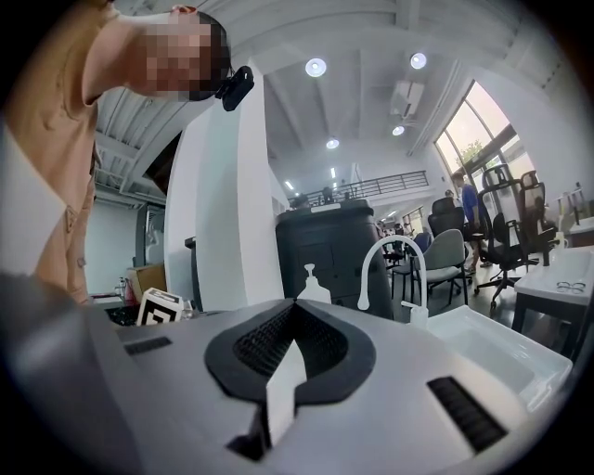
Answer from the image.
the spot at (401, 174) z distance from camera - 4.57 meters
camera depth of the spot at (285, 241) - 0.66 meters
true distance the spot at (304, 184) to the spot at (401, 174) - 4.06 meters
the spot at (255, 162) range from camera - 0.53 meters
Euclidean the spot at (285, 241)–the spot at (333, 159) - 5.75 meters
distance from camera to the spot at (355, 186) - 5.52 meters
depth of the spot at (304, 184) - 5.97 meters
